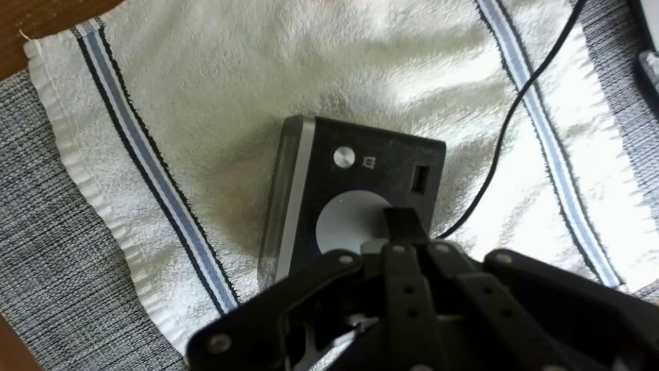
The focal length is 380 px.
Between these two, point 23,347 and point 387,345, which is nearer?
point 387,345

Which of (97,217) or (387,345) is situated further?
(97,217)

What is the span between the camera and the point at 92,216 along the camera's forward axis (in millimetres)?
234

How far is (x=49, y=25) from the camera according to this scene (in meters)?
0.22

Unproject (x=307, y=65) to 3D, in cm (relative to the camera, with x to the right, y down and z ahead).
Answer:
(-1.5, -7.4, 22.7)

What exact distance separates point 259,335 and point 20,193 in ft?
0.74

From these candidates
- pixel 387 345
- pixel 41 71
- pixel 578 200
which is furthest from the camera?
pixel 578 200

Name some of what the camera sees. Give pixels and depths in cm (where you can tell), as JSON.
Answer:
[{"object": "black cord", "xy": [507, 123]}, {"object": "large round grey button", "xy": [348, 219], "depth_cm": 17.1}, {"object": "small silver knob", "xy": [344, 157], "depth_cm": 17.1}]

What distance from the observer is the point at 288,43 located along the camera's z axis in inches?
8.89

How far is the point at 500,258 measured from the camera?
0.12 m

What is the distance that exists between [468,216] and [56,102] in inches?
10.25

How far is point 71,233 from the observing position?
23.4 centimetres

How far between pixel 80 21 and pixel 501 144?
0.27m

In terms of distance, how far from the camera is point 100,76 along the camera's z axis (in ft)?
0.74

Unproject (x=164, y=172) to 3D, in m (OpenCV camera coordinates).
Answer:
(-0.103, -0.010, 0.231)

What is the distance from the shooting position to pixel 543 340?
7.7 cm

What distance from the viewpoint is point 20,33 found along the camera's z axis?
22.4 cm

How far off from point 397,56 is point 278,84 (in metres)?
0.07
